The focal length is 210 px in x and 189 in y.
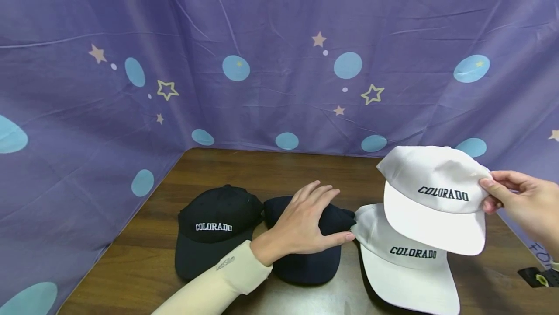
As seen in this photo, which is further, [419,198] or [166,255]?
[166,255]

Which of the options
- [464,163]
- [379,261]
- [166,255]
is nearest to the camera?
[464,163]

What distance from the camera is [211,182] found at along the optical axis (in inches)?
25.16

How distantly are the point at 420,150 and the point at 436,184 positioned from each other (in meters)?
0.073

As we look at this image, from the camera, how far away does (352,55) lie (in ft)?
1.770

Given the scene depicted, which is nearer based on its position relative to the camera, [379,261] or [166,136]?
[379,261]

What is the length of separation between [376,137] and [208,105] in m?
0.576

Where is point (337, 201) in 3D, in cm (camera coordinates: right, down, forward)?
(15.0, 13.9, 59.9)

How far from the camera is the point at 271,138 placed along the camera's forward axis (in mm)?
750

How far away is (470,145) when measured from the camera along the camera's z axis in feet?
2.185

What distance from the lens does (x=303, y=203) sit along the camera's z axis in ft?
1.259

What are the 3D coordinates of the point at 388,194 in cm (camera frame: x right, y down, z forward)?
(21.5, 8.4, 43.3)

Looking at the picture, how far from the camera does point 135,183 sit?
21.89 inches

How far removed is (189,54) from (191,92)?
121 mm

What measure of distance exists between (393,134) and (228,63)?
576mm

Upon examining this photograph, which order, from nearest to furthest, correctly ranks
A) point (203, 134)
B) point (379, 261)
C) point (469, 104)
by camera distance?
point (379, 261) → point (469, 104) → point (203, 134)

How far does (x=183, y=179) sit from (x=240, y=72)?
0.398 metres

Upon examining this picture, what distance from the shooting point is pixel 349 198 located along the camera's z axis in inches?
24.02

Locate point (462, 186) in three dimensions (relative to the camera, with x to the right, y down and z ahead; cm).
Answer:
(32.3, 5.7, 37.9)

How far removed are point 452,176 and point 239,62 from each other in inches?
21.69

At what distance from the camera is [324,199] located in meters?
0.385

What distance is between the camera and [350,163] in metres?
0.768

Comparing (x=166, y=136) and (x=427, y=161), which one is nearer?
(x=427, y=161)
